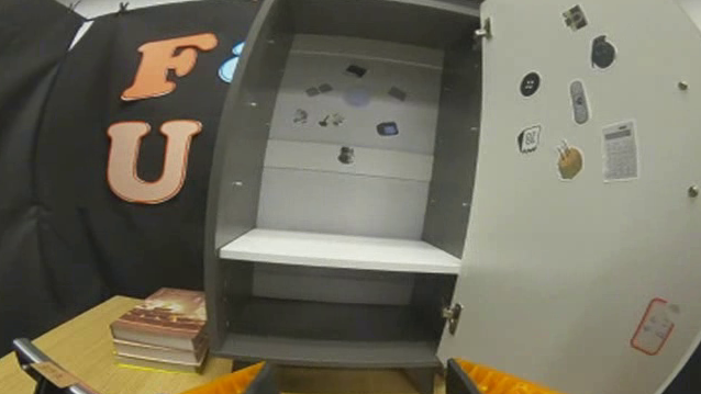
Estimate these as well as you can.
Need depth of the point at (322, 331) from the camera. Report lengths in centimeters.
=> 67.0 cm
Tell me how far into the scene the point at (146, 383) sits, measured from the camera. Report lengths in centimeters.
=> 45.5 cm
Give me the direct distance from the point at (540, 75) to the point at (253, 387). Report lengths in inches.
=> 17.1 in
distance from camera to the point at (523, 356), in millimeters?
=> 315 mm
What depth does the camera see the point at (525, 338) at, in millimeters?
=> 320 mm
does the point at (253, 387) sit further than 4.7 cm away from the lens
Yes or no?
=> yes
